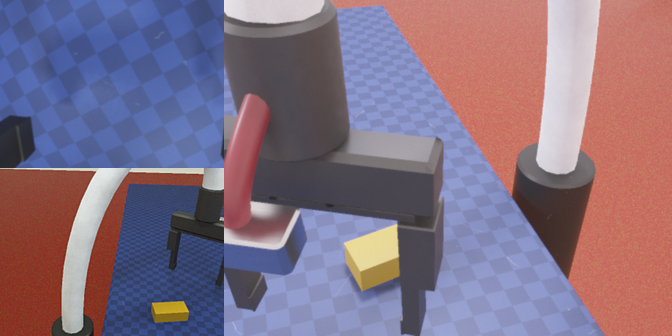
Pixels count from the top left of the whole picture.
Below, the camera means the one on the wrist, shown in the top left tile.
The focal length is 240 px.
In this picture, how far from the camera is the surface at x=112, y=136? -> 7.5in
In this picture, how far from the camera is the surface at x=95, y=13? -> 6.7in
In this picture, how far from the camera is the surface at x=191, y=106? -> 6.9in
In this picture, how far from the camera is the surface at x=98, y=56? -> 7.0in
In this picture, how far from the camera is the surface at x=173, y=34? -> 6.5in
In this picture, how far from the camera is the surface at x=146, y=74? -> 6.9in
